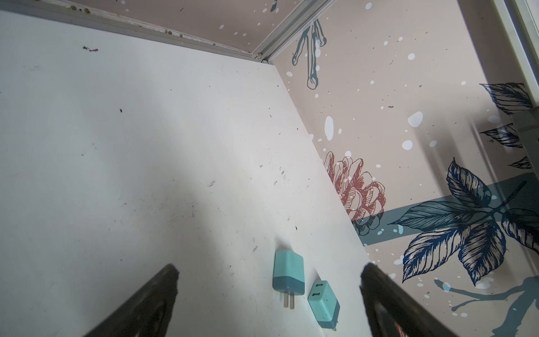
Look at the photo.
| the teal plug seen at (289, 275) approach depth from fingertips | 3.8 inches |
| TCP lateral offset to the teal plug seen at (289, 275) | 1.1 inches right |
